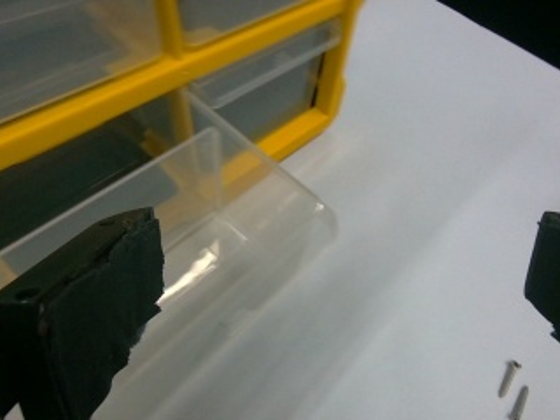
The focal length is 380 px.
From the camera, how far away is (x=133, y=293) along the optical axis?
0.079 meters

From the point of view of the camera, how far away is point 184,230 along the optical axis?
0.794ft

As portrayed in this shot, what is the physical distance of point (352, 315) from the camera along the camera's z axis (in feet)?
0.792

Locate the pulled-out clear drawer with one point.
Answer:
[200, 237]

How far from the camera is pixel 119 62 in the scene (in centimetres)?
16.5

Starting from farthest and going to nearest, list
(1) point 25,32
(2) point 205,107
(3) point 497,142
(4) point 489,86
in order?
(4) point 489,86
(3) point 497,142
(2) point 205,107
(1) point 25,32

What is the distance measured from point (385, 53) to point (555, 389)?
0.340 metres

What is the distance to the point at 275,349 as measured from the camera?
0.227m

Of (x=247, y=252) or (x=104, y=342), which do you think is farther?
(x=247, y=252)

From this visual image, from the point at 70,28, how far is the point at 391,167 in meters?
0.242

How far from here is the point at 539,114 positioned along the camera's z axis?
0.370 metres

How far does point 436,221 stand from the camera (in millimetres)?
287

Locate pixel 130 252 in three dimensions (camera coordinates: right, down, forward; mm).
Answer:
(-30, 9, 78)

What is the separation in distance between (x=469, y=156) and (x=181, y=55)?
0.865ft

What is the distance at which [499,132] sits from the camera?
0.351 meters

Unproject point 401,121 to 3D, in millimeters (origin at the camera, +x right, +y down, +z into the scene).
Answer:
(114, -82, 346)

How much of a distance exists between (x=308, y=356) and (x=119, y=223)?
17.4cm
